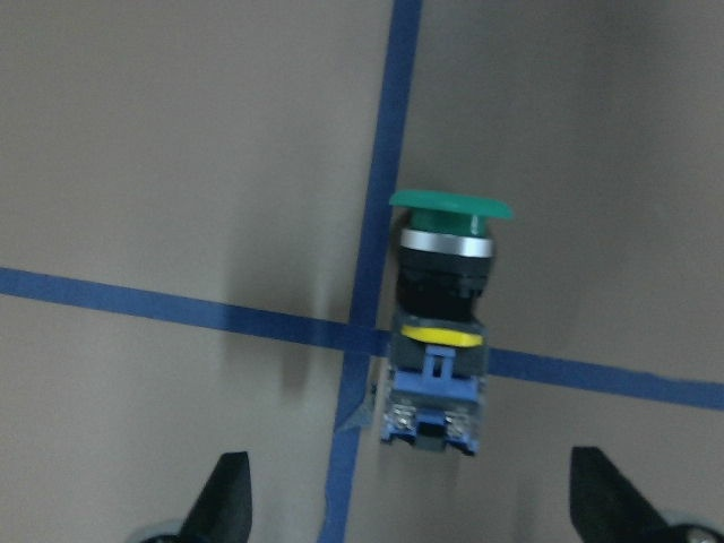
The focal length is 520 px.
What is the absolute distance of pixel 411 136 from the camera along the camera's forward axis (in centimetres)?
18.6

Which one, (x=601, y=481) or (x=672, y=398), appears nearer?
(x=601, y=481)

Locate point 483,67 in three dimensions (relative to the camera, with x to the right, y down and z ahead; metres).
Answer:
(0.041, -0.072, 0.183)

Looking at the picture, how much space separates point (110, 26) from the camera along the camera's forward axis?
186 mm

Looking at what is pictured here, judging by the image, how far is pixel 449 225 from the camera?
6.25 inches

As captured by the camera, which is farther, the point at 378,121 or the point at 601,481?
the point at 378,121

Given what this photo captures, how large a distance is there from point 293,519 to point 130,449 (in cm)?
6.7

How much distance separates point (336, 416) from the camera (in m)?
0.196

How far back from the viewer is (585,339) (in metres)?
0.190

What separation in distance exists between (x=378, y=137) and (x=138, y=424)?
13.9 centimetres

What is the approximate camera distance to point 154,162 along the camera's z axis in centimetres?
18.9

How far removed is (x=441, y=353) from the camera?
0.155m

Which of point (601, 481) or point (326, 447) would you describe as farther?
point (326, 447)

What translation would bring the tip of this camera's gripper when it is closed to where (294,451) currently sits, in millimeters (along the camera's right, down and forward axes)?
(-39, 10, 38)

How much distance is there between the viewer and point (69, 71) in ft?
0.615

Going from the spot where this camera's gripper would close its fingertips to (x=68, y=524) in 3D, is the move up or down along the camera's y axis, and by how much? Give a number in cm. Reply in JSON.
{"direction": "down", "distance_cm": 4.0}

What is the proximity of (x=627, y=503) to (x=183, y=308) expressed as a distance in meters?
0.152

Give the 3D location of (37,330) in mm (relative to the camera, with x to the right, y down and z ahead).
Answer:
(-123, 21, 197)

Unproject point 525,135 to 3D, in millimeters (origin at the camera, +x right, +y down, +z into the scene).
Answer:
(56, -49, 185)

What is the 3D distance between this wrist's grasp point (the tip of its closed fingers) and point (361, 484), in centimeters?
4.6

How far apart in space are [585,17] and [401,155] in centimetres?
7.8

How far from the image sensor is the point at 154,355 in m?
0.196

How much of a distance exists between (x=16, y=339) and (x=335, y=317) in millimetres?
121

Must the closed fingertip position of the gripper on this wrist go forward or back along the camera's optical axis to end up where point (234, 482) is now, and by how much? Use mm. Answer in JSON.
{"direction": "back", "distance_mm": 30}

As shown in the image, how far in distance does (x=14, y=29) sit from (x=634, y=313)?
9.63 inches
